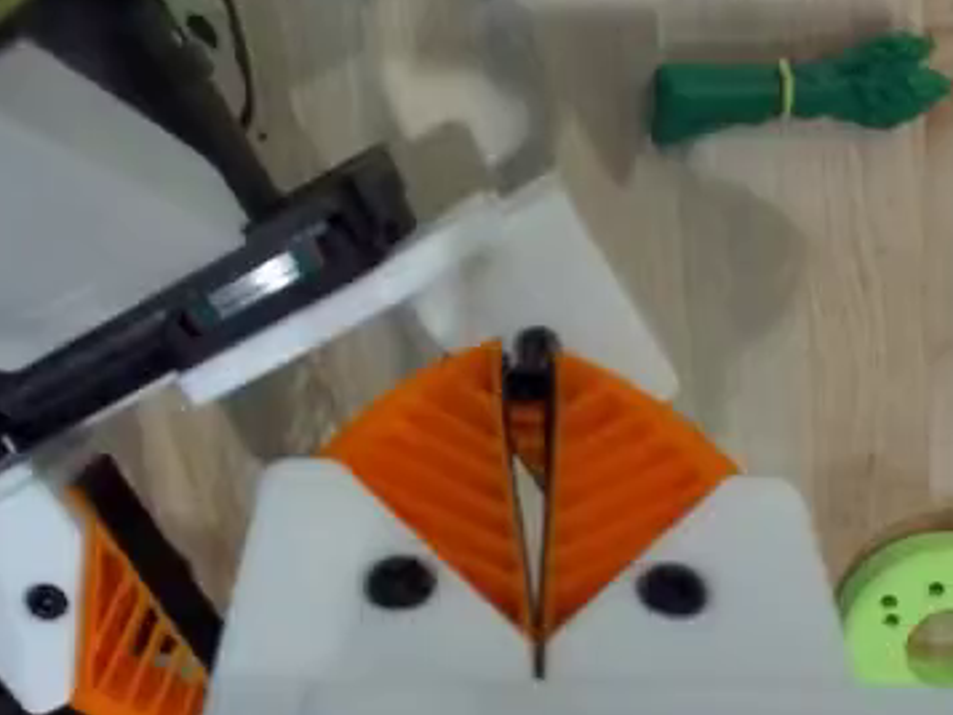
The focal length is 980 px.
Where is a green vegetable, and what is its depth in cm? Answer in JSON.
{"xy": [799, 89], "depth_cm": 33.8}
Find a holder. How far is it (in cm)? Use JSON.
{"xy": [879, 614], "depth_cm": 39.2}
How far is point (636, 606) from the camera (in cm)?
12.1
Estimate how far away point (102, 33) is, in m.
0.185
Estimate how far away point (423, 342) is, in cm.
39.6
